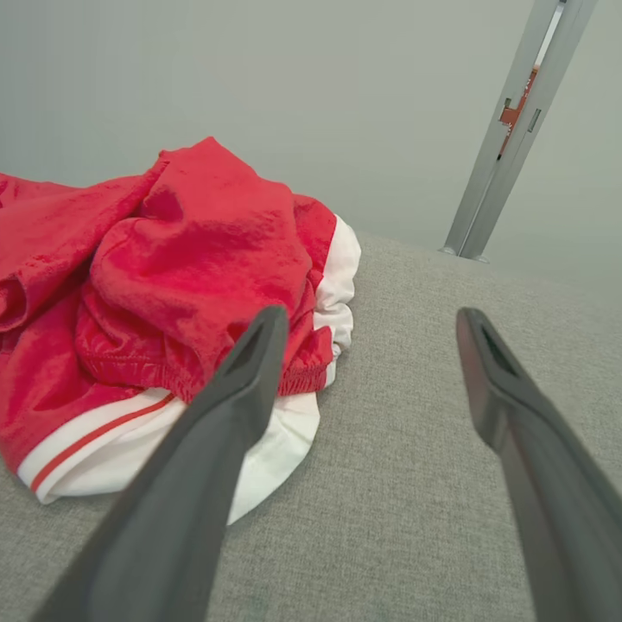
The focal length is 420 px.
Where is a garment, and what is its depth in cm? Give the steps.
Pixel: (84, 295)
Opposite edges: (11, 469), (173, 151)
Apparent size = sqrt((173 - 11)^2 + (469 - 151)^2) = 357 px
Real size ≈ 17.1 cm
Distance from the camera = focal length * real size / apparent size = 420 * 17.1 / 357 = 20.1 cm
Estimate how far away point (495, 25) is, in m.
0.579
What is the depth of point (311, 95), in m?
0.653
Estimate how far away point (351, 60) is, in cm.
62.1
